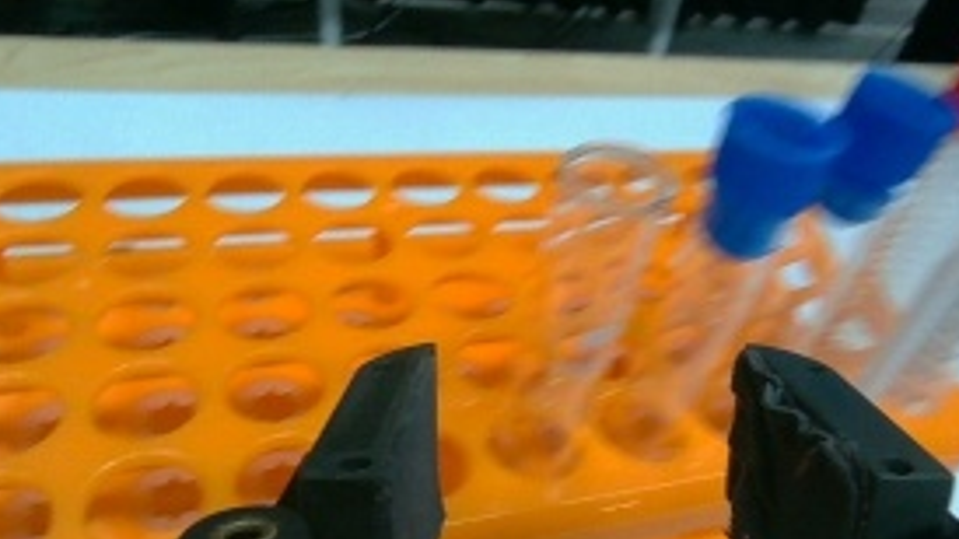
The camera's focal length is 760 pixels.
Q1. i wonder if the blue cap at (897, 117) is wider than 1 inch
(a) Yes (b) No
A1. b

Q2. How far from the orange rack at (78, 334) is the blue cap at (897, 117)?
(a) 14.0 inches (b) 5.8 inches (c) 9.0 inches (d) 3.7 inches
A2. b

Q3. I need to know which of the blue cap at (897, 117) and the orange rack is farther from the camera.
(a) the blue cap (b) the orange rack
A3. b

